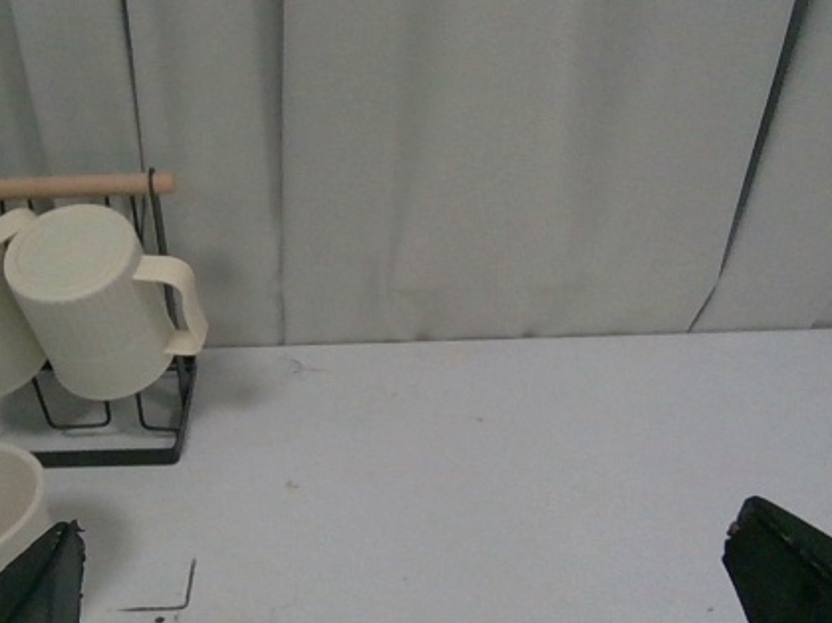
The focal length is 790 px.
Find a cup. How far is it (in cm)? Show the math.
Position in the image: (84, 284)
Endpoints: (62, 207), (153, 379)
Apparent size = √((153 - 62)² + (379 - 207)²) = 195 px
Actual size ≈ 11.6 cm
Depth = focal length · actual size / apparent size = 790 · 11.6 / 195 = 47.0 cm
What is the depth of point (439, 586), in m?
0.43
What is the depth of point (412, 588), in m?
0.43
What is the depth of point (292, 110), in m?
0.52
